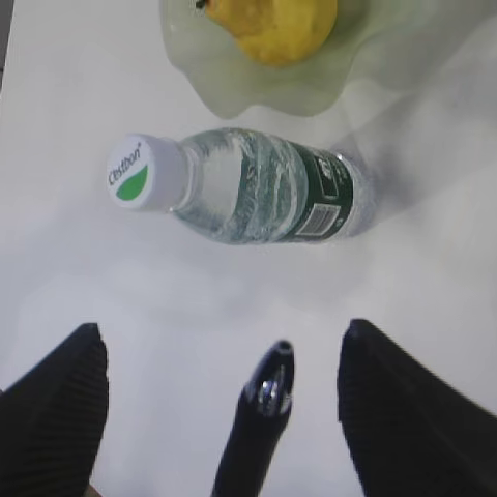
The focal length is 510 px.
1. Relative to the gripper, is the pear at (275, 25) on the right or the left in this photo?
right
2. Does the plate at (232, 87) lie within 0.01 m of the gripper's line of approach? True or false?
false
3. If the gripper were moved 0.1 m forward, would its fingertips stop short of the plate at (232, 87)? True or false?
true
